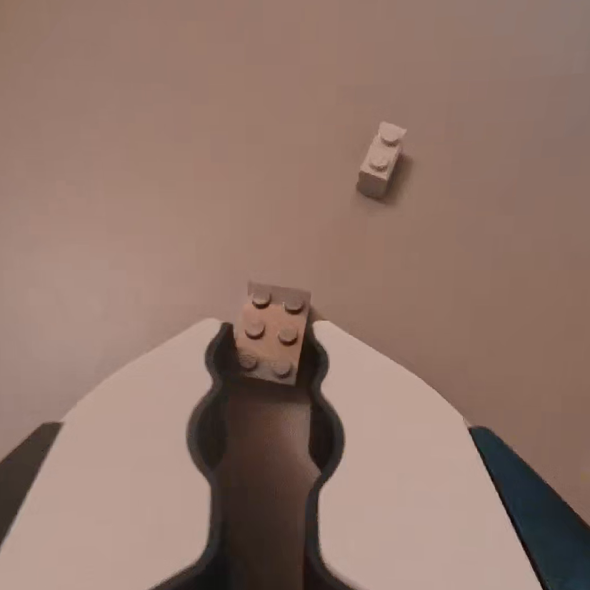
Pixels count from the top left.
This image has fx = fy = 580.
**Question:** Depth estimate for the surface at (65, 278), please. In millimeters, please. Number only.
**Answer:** 153

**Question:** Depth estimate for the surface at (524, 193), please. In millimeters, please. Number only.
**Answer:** 165

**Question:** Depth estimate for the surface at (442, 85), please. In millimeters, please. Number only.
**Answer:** 178

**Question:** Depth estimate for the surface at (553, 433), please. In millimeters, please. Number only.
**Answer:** 141

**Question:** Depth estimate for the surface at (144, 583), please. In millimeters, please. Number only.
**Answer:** 63

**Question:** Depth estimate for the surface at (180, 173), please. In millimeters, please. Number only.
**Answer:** 166

